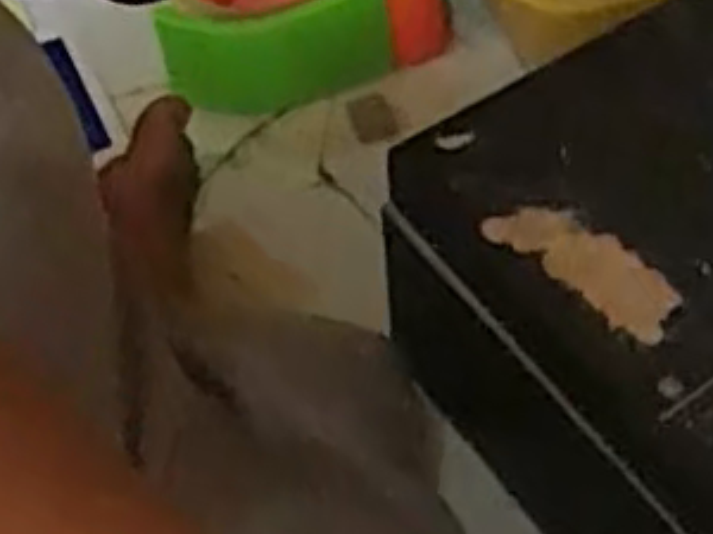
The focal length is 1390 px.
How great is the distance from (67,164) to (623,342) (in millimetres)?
199

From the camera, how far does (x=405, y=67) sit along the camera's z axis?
2.352 ft

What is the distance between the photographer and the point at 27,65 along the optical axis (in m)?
0.493

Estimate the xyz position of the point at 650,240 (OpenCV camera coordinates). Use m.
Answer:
(0.103, -0.009, 0.487)

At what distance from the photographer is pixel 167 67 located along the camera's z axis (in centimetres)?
71.3

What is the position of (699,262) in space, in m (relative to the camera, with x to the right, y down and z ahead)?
(0.120, -0.002, 0.482)

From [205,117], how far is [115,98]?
6.3 cm

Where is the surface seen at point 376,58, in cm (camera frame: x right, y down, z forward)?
(1.0, -10.8, 71.5)

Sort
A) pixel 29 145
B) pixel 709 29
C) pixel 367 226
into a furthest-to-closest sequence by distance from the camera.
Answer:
pixel 367 226
pixel 709 29
pixel 29 145

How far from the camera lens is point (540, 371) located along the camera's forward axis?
1.597 feet

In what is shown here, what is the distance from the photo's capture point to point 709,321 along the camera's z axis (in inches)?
18.31

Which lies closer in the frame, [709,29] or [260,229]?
[709,29]

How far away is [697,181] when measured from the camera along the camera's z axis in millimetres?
501

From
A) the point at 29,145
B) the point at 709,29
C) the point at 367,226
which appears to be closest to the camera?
the point at 29,145

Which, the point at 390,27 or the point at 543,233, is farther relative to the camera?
the point at 390,27

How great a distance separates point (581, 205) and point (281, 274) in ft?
0.685

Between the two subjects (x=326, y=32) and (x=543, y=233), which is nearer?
(x=543, y=233)

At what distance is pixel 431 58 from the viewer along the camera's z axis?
71.9cm

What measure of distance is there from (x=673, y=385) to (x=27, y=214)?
0.223 m

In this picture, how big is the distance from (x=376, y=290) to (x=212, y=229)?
0.089 metres

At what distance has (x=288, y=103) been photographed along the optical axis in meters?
0.720

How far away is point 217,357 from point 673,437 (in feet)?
0.604

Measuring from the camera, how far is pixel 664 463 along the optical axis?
0.443 m
